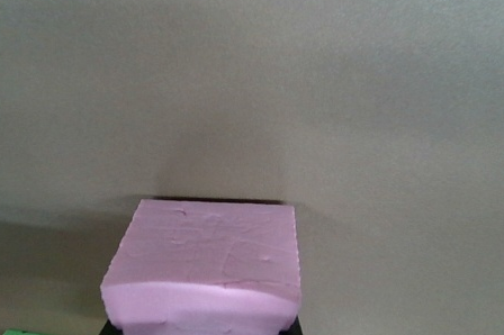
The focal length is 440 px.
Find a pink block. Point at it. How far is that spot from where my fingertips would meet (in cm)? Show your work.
Where the fingertips would meet: at (204, 323), depth ≈ 16.4 cm
Pink block: at (201, 286), depth ≈ 12.6 cm
Ahead = object depth - fingertip depth = 12.6 - 16.4 = -3.8 cm
Right of the fingertips ≈ 0.2 cm
Down from the fingertips ≈ -2.5 cm
Straight-line distance = √(ahead² + right² + down²) = √((-3.8)² + 0.2² + (-2.5)²) = 4.6 cm
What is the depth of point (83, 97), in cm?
17.2
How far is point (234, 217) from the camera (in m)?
0.168
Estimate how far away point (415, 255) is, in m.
0.196
